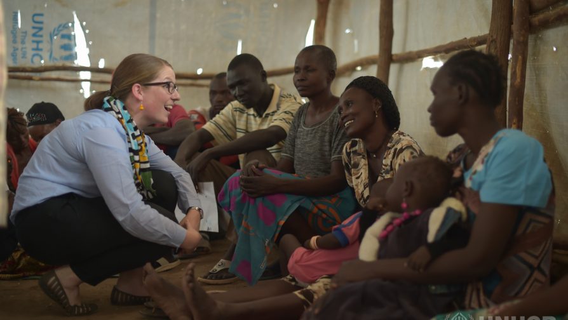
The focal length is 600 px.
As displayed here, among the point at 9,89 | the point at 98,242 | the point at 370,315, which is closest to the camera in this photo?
the point at 370,315

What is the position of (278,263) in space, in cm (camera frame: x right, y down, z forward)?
(-3, 59, 343)

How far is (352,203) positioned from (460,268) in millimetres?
1400

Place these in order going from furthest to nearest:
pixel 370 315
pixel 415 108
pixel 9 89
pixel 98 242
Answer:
pixel 9 89, pixel 415 108, pixel 98 242, pixel 370 315

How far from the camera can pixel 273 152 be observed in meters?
4.03

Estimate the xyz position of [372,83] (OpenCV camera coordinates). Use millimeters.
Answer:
(412, -356, 2770)

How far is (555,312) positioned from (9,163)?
3326mm

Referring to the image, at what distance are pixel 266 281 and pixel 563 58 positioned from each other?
1.70 meters

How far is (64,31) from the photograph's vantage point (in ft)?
20.8

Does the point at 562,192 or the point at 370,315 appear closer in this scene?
the point at 370,315

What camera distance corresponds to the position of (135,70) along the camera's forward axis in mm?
2820

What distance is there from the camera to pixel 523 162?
164 centimetres

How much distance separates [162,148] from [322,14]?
2457mm

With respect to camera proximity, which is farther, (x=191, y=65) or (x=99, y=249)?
(x=191, y=65)

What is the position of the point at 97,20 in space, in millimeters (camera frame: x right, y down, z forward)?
(-2012, -1505, 6422)

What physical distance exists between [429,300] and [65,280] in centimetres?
171

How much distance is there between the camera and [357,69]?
5.41 m

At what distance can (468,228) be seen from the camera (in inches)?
70.6

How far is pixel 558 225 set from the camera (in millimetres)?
2811

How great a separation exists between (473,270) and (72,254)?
70.8 inches

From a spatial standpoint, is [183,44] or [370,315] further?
[183,44]

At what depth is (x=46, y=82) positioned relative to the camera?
6398mm

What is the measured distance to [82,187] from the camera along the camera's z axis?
2.73 meters
